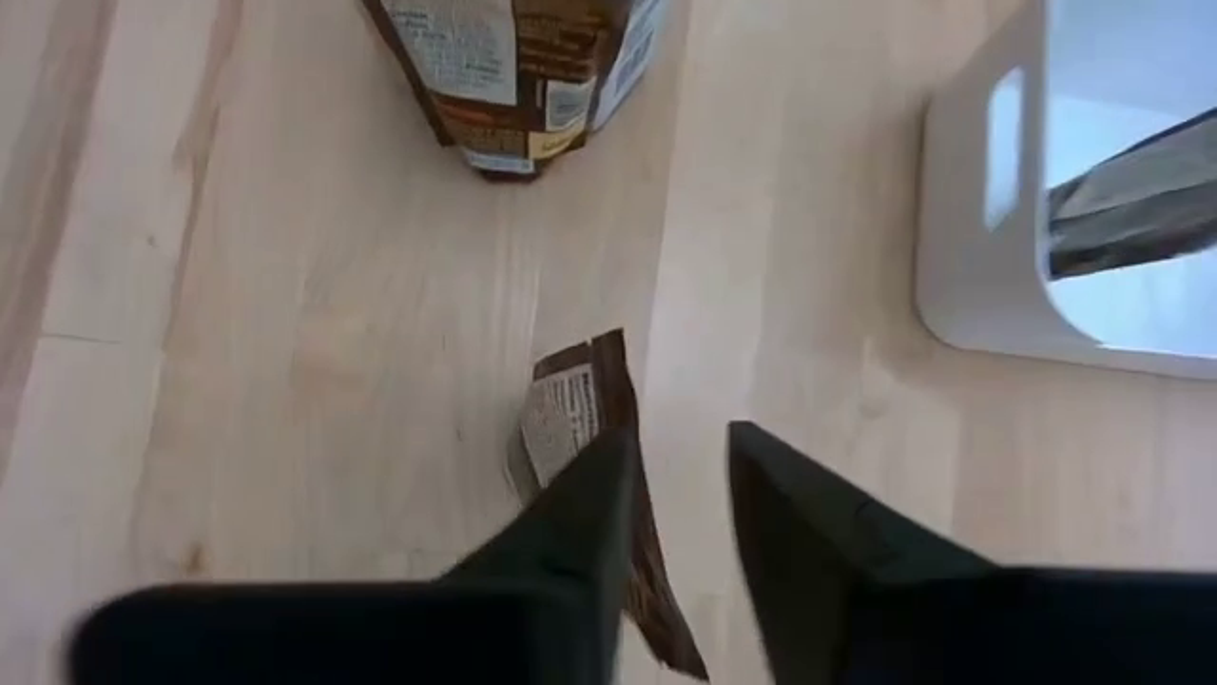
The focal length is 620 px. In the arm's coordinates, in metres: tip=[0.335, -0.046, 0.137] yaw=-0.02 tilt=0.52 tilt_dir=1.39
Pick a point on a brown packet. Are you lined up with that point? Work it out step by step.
Brown packet: at (525, 67)
Where the gripper would land: (605, 442)
Gap right in the picture: about -0.031 m
Gap up in the picture: about 0.115 m
Picture right, in the arm's axes = (cos(yaw), sin(yaw)) = (cos(-0.02), sin(-0.02)) = (1.000, -0.020)
Picture up, in the arm's axes = (-sin(yaw), cos(yaw)) = (0.020, 1.000)
Move = gap right * picture right + gap up * picture up = -0.031 * (1.000, -0.020) + 0.115 * (0.020, 1.000) = (-0.029, 0.116) m
Goal = tip + move = (0.335, -0.046) + (-0.029, 0.116) = (0.306, 0.070) m
Distance to move = sqrt((-0.029)^2 + 0.116^2) = 0.120 m
Lined up (within 0.02 m)? 0.120 >= 0.02, so no
